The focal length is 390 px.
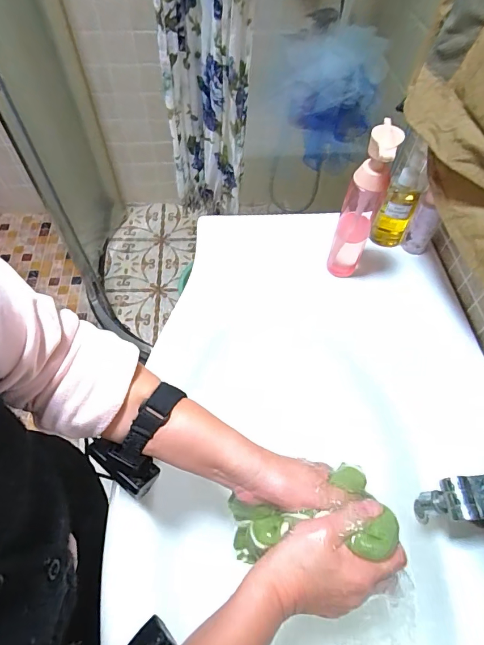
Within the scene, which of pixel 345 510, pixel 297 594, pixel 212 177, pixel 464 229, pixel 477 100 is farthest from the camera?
pixel 212 177

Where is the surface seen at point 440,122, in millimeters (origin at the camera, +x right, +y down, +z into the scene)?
(227, -230, 443)

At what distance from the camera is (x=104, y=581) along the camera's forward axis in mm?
444

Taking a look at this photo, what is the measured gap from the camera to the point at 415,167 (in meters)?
0.591

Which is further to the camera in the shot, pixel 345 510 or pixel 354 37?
pixel 354 37

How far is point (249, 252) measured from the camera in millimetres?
700

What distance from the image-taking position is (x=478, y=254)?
456 mm

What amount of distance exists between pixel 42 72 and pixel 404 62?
51.86 inches

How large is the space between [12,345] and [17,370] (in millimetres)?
28

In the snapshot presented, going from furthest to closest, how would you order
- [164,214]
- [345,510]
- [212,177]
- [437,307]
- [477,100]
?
[164,214] > [212,177] > [437,307] > [477,100] > [345,510]

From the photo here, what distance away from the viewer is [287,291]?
2.208 feet

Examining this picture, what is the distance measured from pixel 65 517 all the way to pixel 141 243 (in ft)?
5.416

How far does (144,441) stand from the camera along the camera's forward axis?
34.9cm

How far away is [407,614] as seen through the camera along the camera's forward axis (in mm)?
474

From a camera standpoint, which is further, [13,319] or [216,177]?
[216,177]

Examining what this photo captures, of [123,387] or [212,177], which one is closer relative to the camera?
[123,387]

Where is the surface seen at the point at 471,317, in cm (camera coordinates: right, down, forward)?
(35.4, -0.8, 59.5)

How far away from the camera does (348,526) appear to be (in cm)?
32.7

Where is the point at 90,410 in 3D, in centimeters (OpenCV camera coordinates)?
(-12.9, 7.5, 32.9)

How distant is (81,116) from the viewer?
1523 mm

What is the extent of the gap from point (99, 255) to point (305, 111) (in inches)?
49.30

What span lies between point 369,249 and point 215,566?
0.548m

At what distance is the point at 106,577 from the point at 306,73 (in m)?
0.825
